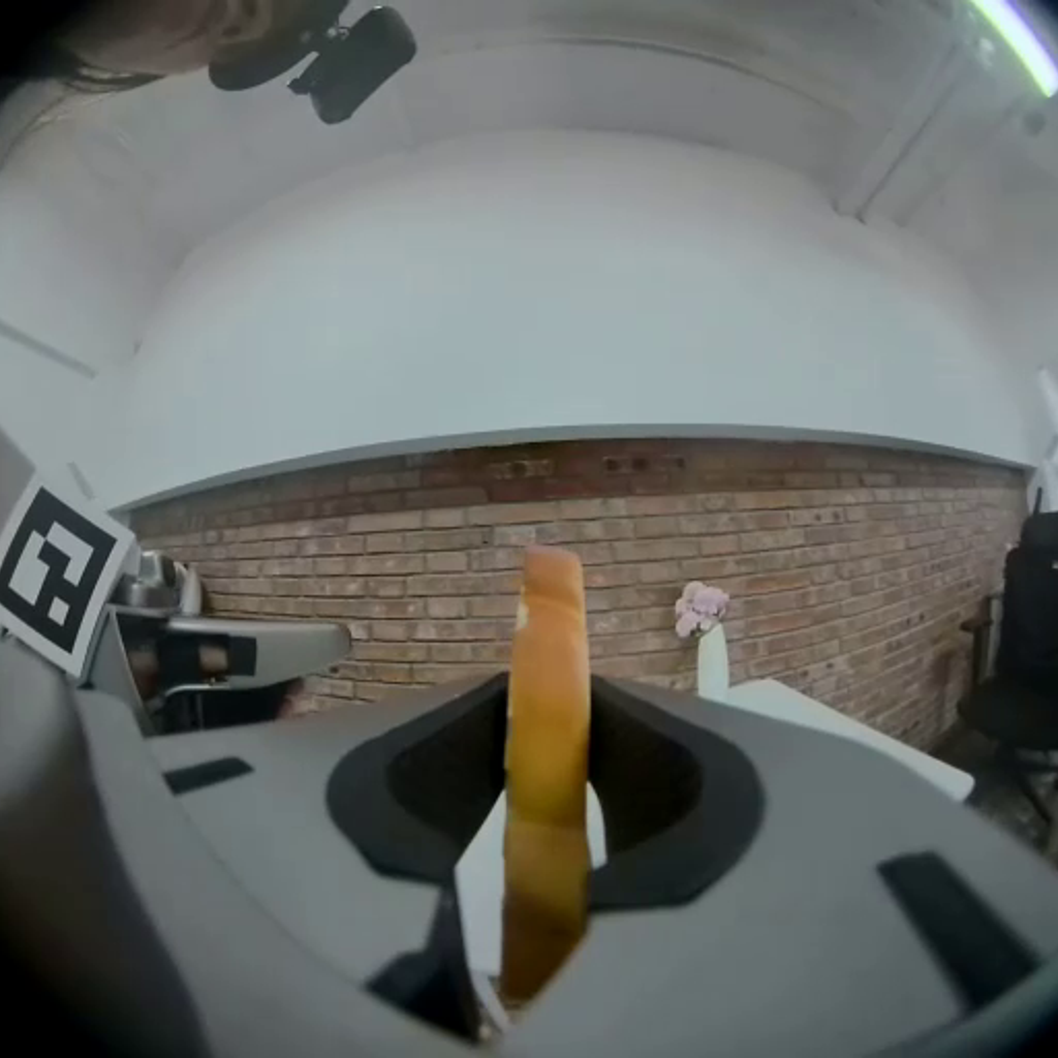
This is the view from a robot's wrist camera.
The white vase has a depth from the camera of 639 mm.
